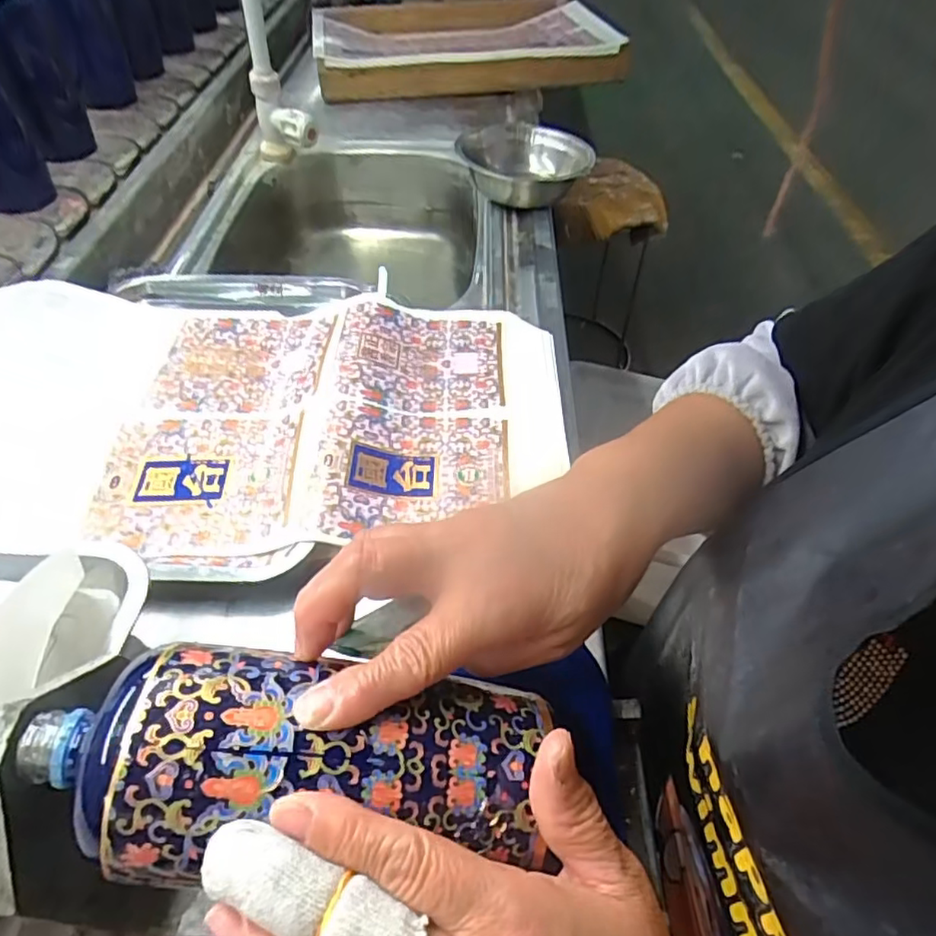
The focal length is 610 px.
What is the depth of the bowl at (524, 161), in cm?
74.9
